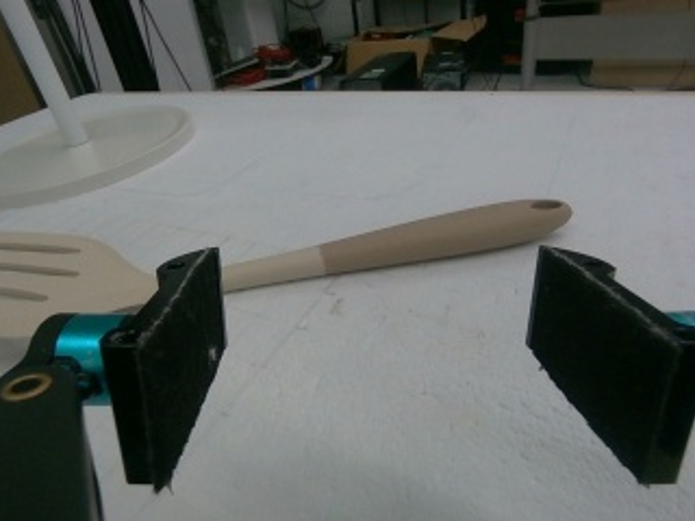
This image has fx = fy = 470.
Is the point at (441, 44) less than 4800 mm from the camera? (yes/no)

Yes

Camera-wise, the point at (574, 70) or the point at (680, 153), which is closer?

The point at (680, 153)

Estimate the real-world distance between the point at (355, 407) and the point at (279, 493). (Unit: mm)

Approximately 37 mm

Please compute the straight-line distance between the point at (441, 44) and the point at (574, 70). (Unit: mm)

Approximately 739 mm

